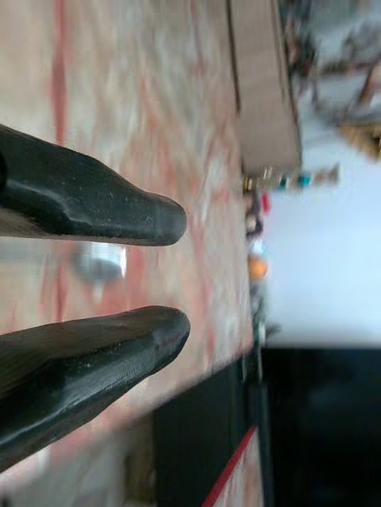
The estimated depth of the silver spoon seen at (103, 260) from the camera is 29.8 cm.
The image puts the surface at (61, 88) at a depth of 28.1 cm.
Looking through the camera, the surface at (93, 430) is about 28.3 cm away.
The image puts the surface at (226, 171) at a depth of 84.5 cm.
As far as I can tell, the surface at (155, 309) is 10.8 cm from the camera.
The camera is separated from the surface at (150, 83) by 44.8 cm.
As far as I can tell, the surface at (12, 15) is 24.1 cm from the camera.
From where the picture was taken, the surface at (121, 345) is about 6.7 cm away.
